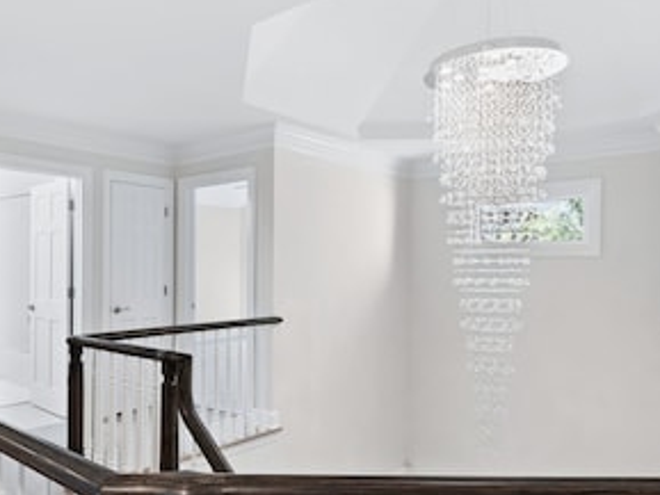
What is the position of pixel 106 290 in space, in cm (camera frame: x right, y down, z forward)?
(-188, 36, 475)

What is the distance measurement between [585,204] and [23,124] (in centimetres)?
449

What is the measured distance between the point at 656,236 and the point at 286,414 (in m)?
3.08

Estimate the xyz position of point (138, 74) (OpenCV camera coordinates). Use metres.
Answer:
(-1.17, -1.04, 3.52)

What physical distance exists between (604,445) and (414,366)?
1.73 m

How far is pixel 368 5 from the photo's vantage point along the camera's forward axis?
378 cm

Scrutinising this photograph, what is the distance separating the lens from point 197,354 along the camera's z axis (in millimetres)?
4211

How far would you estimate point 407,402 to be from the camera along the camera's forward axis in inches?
245

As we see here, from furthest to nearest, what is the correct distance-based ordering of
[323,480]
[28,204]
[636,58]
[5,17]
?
[28,204], [636,58], [5,17], [323,480]

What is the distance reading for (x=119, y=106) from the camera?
4116 mm

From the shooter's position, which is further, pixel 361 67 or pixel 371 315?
pixel 371 315

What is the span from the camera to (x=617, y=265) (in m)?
5.20

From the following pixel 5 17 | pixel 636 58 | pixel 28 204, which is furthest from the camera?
pixel 28 204

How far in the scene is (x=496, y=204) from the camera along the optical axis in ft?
12.3

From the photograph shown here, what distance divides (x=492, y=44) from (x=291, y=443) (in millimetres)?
3255

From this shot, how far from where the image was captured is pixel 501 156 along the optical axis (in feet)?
11.8

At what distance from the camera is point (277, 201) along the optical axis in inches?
189

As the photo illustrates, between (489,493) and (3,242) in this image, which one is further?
(3,242)

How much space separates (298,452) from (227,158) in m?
2.53

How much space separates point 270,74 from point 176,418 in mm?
2373

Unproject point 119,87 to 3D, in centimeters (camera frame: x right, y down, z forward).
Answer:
(-137, -102, 374)

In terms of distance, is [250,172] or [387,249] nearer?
[250,172]

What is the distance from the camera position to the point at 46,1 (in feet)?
8.29
